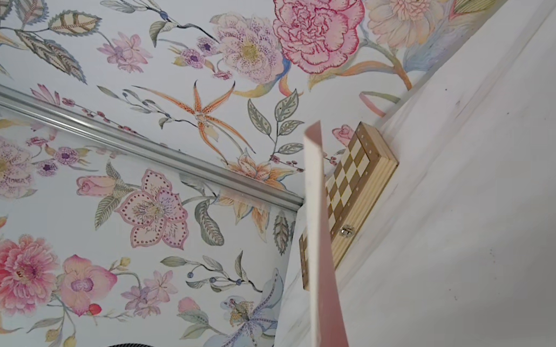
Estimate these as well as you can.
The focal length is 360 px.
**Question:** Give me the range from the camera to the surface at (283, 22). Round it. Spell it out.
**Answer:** Twenty-one inches.

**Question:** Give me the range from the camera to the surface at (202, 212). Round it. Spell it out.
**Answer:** Thirty-three inches.

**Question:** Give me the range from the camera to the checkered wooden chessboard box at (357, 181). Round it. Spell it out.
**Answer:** Twenty inches.

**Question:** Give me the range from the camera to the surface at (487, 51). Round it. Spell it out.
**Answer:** Fifteen inches.

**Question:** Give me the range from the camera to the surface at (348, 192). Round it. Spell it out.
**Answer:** Twenty-one inches.

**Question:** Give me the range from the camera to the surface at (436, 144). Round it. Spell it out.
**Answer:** Sixteen inches.

